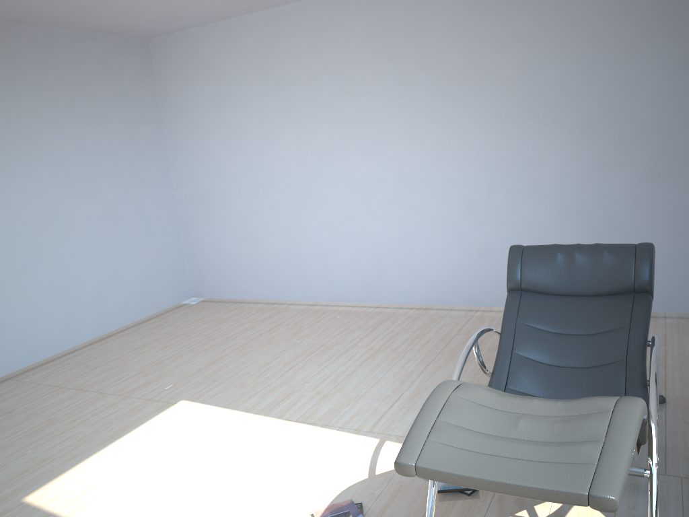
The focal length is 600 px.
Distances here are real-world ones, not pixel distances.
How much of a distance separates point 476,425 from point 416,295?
3.71m

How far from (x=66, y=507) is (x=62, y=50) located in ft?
13.8

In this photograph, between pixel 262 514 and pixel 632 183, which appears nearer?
pixel 262 514

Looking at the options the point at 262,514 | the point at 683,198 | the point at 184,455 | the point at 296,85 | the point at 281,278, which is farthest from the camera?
the point at 281,278

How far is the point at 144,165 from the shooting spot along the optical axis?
20.9ft

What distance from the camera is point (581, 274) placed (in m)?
3.15

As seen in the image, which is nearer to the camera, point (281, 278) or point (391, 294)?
point (391, 294)

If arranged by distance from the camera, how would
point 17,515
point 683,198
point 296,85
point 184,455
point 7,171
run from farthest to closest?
point 296,85
point 7,171
point 683,198
point 184,455
point 17,515

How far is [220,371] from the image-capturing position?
4.63 metres

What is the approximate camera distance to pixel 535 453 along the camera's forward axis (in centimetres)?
176

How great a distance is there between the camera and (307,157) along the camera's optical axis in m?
5.86

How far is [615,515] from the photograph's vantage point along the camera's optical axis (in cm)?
248

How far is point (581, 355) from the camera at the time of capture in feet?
9.42

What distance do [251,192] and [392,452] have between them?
376 centimetres

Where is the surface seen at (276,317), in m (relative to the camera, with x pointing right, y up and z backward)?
(-0.68, -0.59, -5.94)

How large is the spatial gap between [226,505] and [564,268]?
2109 millimetres

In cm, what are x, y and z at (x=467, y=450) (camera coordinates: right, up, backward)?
(38, -59, -183)

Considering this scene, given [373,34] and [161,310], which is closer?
[373,34]

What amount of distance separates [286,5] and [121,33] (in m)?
1.76

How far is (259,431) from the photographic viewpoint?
141 inches

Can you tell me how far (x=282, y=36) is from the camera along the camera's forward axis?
5689 millimetres

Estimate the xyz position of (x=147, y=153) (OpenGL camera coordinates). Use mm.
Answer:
(-2112, 1123, -6404)

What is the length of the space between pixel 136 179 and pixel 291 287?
1984 millimetres
